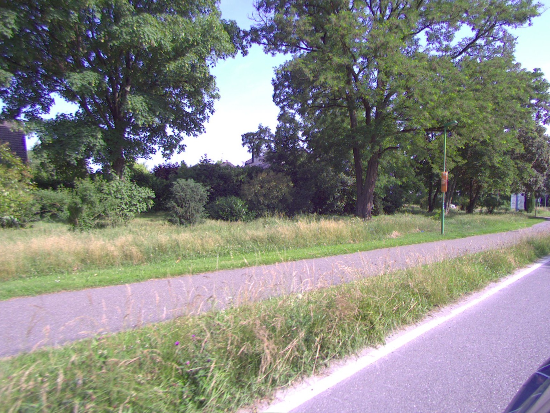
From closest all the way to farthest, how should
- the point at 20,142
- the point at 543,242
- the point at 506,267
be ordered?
1. the point at 506,267
2. the point at 543,242
3. the point at 20,142

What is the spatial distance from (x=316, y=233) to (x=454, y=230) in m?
9.64

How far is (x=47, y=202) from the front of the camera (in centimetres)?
1137

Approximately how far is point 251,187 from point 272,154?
36.8ft

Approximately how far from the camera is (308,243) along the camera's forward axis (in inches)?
423

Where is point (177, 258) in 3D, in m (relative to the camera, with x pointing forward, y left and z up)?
(8.02, 2.30, -1.18)

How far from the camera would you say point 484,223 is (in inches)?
819

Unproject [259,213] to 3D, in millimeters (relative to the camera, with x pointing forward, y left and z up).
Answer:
(19922, 926, -385)

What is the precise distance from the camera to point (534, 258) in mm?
9155

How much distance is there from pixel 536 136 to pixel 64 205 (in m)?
33.8

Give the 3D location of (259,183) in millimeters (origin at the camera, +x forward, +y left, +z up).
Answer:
(20314, 949, 1306)

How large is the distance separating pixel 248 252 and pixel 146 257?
2661mm

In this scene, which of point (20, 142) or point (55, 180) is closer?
point (55, 180)

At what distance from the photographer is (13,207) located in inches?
456

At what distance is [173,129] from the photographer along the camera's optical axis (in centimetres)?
1990

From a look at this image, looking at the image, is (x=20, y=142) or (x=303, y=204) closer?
(x=303, y=204)

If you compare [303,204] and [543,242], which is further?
[303,204]

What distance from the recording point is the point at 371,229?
13.6m

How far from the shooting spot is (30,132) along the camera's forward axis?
1488cm

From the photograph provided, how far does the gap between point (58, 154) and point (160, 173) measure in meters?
13.1

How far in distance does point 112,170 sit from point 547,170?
117ft

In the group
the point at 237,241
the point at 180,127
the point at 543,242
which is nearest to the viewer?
the point at 237,241

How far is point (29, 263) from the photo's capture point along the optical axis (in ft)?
21.0
